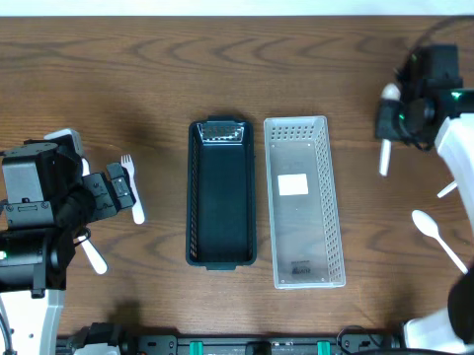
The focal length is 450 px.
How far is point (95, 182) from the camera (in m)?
0.602
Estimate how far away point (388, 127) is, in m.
0.735
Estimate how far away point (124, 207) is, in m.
0.633
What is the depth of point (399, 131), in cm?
71.6
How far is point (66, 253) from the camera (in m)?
0.476
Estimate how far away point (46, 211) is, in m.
0.484
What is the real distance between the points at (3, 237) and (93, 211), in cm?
15.8
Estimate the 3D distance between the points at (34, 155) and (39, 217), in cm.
6.7
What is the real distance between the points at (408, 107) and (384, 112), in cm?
4.9
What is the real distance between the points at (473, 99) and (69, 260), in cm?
51.1
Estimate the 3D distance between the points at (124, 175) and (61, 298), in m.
0.205
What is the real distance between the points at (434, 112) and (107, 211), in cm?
44.4
